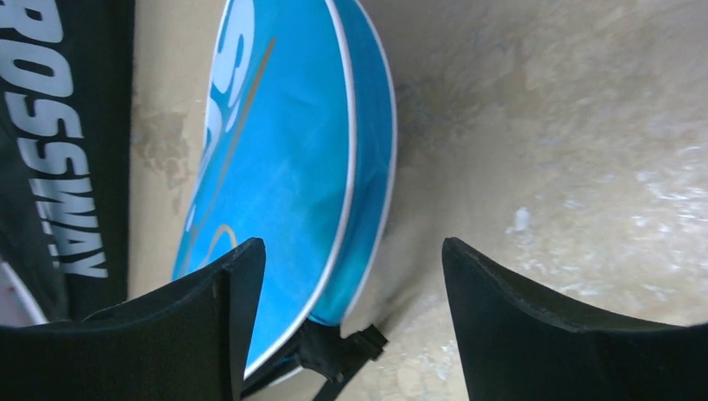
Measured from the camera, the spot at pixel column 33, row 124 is 0.354 metres away.
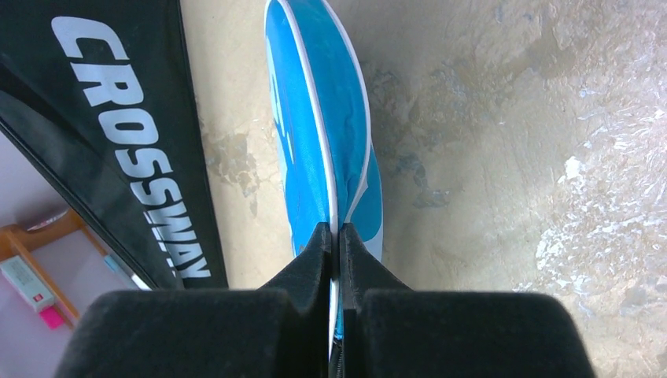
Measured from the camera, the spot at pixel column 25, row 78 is 0.282 metres away.
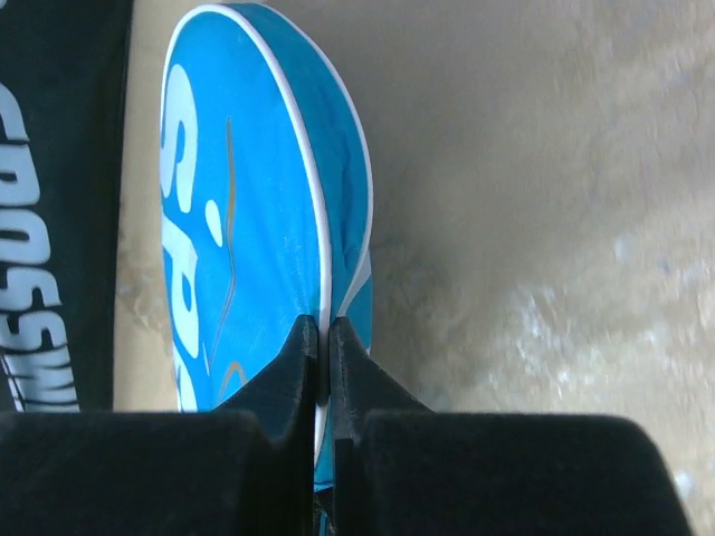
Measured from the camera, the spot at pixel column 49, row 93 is 0.286 metres away.
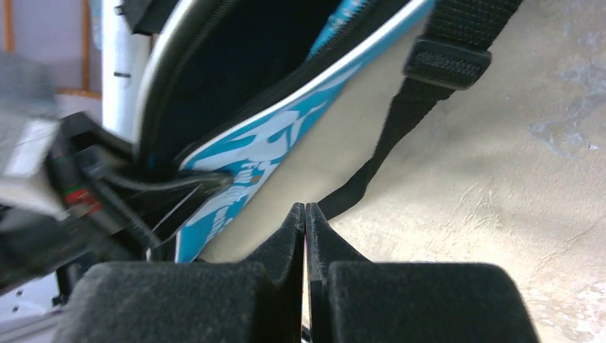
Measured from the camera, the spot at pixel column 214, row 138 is 0.211 metres away.
